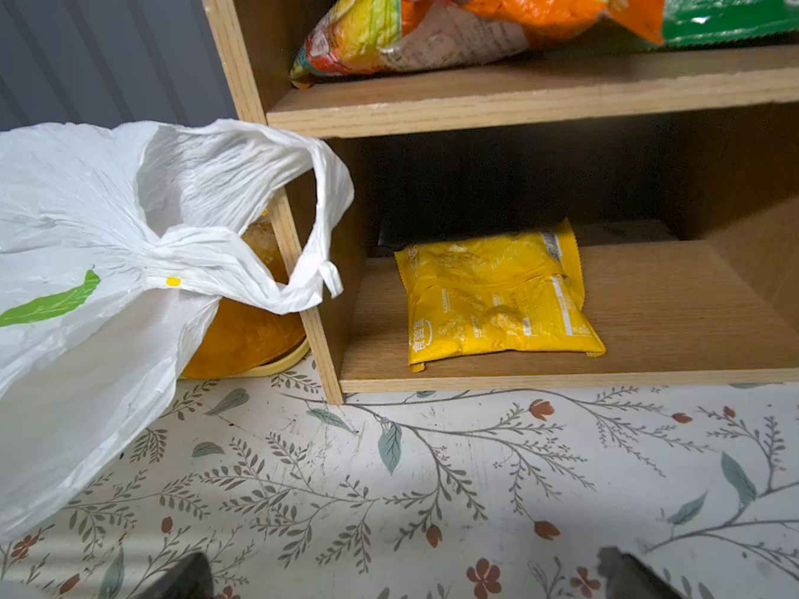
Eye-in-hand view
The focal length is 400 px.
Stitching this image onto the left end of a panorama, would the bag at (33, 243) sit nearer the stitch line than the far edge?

no

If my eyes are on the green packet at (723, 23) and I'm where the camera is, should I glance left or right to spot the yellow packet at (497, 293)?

left

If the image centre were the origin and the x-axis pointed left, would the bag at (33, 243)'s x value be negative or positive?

positive

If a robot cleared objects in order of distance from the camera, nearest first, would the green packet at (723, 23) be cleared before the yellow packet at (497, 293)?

yes

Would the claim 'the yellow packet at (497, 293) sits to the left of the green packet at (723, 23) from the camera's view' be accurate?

yes

